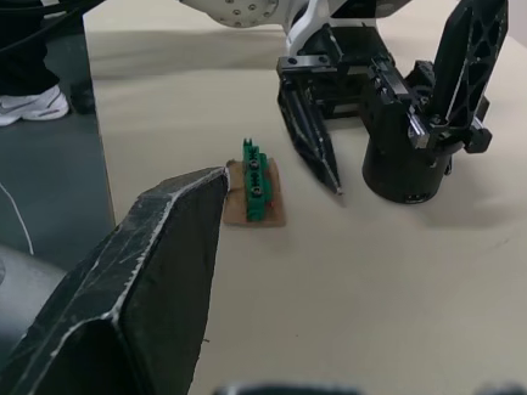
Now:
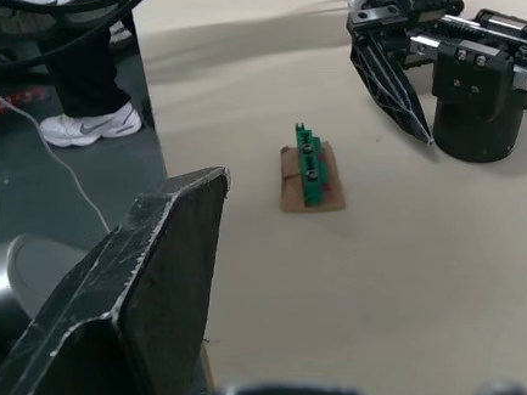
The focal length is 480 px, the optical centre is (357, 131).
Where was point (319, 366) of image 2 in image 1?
[250, 378]
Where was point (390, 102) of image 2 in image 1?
moved
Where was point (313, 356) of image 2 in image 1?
[245, 368]
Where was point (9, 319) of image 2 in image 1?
out of view
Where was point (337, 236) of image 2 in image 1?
[276, 253]
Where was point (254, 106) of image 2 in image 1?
[203, 116]
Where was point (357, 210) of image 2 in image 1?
[296, 229]
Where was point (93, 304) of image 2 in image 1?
on the gripper
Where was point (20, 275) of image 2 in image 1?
out of view
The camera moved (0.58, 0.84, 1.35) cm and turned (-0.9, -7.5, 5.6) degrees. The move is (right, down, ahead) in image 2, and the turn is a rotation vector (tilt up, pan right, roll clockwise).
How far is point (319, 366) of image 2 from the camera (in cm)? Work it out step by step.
Same point in image 1: (250, 378)
Lens distortion: small
Corrected for the turn = (250, 378) rotated by (0.9, 7.5, -5.6) degrees = (338, 370)
Disparity in x = 338 - 319 = 19 px
Pixels from centre = 338 - 357 = -19 px
Depth = (focal length * move right - pixels from centre * move ahead) / disparity = (480 * 0.58 - (-19) * 1.35) / 19 = (278.4 - (-25.65)) / 19 = 304.05 / 19 = 16.0 cm
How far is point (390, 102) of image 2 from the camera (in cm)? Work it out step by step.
Same point in image 1: it moved, so can't triangulate
Depth by eye ≈ 26.9 cm
